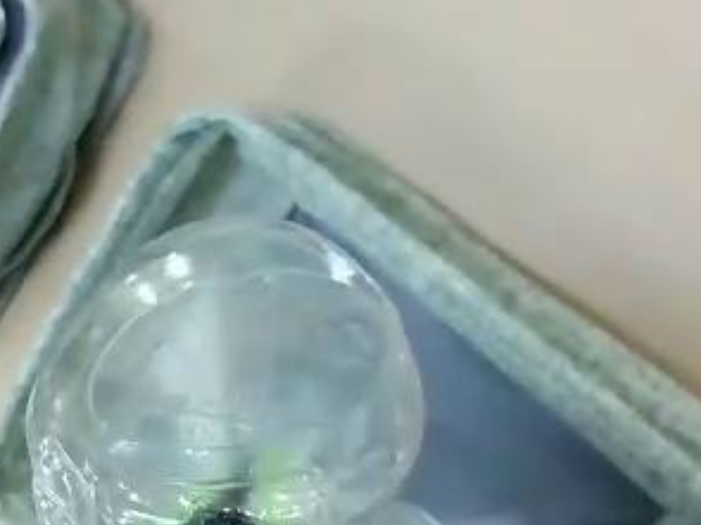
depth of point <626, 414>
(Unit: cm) 28
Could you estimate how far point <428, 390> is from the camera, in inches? 15
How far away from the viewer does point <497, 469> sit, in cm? 36
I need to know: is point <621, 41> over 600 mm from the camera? No.
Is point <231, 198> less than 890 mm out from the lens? Yes.
